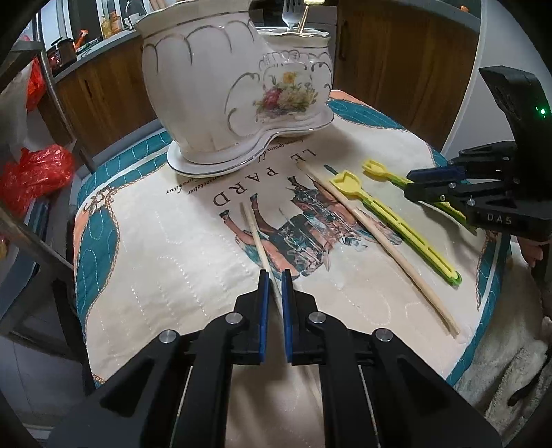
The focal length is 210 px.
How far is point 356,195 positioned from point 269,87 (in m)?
0.11

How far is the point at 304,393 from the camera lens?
9.0cm

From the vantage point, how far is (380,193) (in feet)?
0.56

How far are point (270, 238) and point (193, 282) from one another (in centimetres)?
6.1

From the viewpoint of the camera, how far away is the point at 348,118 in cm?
24.7

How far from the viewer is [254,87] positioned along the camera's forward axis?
0.409ft

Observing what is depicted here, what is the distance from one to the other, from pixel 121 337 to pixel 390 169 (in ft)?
0.90

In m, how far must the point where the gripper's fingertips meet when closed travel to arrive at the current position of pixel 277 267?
0.01

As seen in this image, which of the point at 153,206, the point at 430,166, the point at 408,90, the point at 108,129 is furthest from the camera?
the point at 108,129

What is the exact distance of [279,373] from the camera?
9.7cm

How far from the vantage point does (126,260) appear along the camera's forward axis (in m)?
0.14

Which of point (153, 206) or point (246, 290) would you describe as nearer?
point (246, 290)

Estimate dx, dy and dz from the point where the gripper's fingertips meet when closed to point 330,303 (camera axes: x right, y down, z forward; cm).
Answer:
(3.5, 1.2, -1.0)

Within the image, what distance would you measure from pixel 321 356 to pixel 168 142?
0.811 feet

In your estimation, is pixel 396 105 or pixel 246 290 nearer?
pixel 246 290

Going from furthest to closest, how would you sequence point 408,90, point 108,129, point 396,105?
point 108,129 → point 396,105 → point 408,90

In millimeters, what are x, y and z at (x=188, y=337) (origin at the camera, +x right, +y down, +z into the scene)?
(-34, 44, 72)

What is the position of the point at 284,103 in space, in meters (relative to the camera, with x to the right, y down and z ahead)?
(0.009, -0.105, 0.160)

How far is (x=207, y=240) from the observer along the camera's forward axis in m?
0.15

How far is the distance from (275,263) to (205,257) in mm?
48

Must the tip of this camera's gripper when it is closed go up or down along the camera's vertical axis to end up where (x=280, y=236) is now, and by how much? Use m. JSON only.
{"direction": "up", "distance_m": 0.027}

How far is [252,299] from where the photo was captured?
9.6 centimetres

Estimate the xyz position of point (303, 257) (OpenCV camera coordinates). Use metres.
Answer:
(0.019, 0.021, 0.139)

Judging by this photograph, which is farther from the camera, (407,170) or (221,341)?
(407,170)

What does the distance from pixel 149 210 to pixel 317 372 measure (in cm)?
17.9

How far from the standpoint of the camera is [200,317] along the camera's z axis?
0.380ft

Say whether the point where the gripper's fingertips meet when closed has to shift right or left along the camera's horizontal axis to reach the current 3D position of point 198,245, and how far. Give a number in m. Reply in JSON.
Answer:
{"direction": "left", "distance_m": 0.054}
